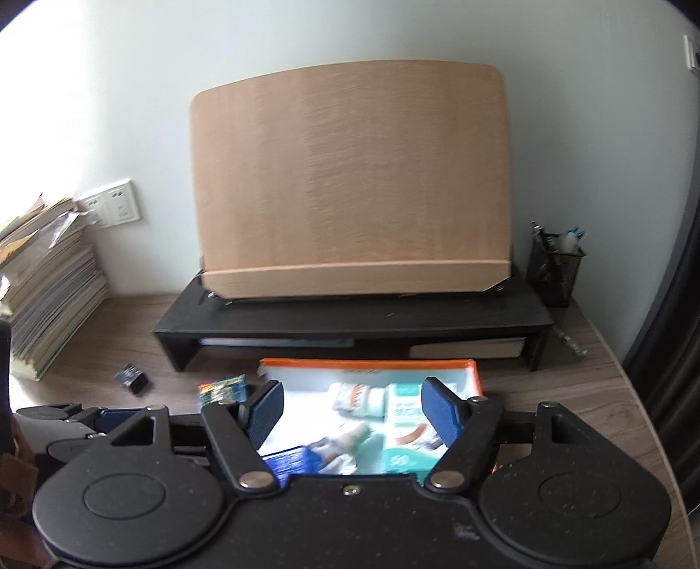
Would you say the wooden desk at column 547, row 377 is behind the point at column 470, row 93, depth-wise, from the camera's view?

Yes

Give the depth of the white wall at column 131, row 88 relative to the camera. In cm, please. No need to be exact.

37 cm

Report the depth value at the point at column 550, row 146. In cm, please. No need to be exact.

39 cm

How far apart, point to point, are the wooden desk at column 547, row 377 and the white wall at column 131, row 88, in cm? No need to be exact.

78 cm

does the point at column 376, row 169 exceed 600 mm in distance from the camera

No

